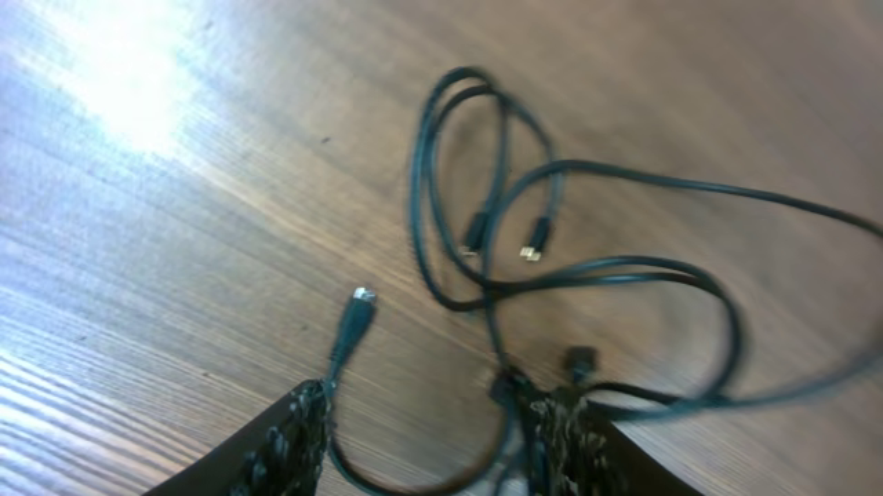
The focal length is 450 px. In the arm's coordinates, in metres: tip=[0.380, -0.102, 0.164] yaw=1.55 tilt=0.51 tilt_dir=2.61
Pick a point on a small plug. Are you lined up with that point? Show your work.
Small plug: at (531, 250)
Where the gripper would land: (363, 300)
Error right in the picture: about 0.106 m
Error up in the picture: about 0.030 m
Picture right, in the arm's axes = (cos(yaw), sin(yaw)) = (cos(1.55), sin(1.55)) = (0.021, 1.000)
Picture up, in the arm's axes = (-sin(yaw), cos(yaw)) = (-1.000, 0.021)
Move = error right * picture right + error up * picture up = 0.106 * (0.021, 1.000) + 0.030 * (-1.000, 0.021) = (-0.028, 0.107) m
New position = tip + move = (0.380, -0.102) + (-0.028, 0.107) = (0.352, 0.005) m
Length of the move = sqrt((-0.028)^2 + 0.107^2) = 0.111 m
Lined up (within 0.02 m)? 0.111 >= 0.02, so no
